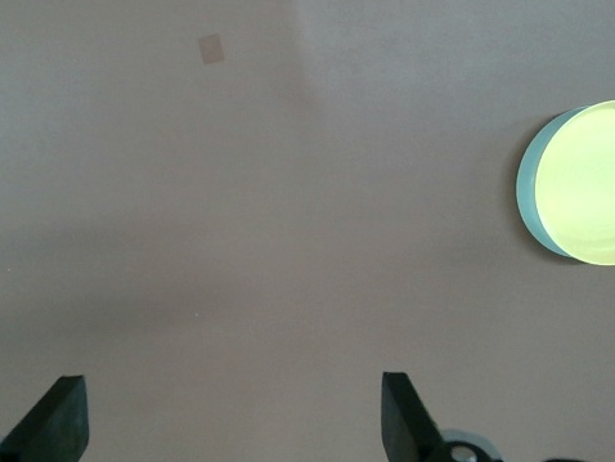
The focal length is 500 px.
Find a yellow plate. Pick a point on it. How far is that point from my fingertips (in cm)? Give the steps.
Where the fingertips would meet: at (236, 383), depth ≈ 16.4 cm
Yellow plate: at (605, 175), depth ≈ 57.1 cm
Forward = object depth - fingertip depth = 57.1 - 16.4 = 40.7 cm
Right of the fingertips ≈ 40.0 cm
Down from the fingertips ≈ -8.4 cm
Distance = √(forward² + right² + down²) = √(40.7² + 40.0² + (-8.4)²) = 57.7 cm
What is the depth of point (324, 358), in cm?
60.3
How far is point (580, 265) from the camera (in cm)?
59.8
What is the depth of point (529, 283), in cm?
59.9
